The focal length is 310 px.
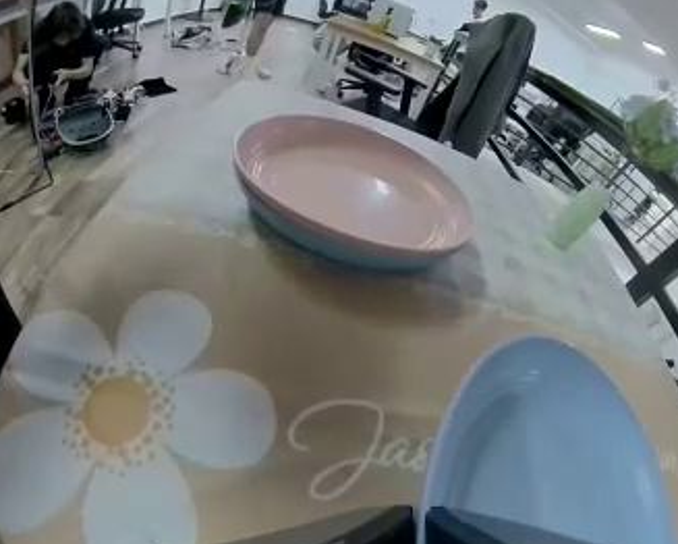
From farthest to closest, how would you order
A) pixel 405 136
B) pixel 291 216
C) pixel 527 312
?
pixel 405 136
pixel 527 312
pixel 291 216

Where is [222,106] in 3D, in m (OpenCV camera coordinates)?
(-0.174, -0.242, 0.464)

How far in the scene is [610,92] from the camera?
11.428 ft

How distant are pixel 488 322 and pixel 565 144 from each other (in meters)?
4.548

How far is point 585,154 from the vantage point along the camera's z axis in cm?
357.2

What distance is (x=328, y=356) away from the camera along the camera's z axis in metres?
0.214

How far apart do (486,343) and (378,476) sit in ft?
0.540

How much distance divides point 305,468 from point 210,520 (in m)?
0.058

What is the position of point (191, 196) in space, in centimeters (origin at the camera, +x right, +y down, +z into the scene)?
(-13.8, -7.3, 30.3)

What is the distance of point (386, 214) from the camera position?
0.351 m

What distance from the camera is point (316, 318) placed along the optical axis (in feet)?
0.772

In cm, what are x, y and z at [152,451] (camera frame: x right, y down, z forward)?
(-10.6, 8.8, 14.7)

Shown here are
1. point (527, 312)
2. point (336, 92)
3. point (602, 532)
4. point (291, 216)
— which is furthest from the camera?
point (336, 92)

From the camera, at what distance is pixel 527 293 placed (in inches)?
13.55

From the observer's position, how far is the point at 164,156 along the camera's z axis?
0.341m

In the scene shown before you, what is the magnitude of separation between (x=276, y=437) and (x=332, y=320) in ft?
0.315

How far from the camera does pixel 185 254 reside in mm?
251

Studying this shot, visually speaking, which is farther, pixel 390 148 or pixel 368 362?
pixel 390 148

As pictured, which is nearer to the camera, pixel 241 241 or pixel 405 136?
pixel 241 241

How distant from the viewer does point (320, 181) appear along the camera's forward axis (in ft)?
1.185

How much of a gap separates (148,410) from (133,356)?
0.123 ft

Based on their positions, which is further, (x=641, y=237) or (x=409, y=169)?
(x=641, y=237)

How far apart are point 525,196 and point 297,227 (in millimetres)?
559
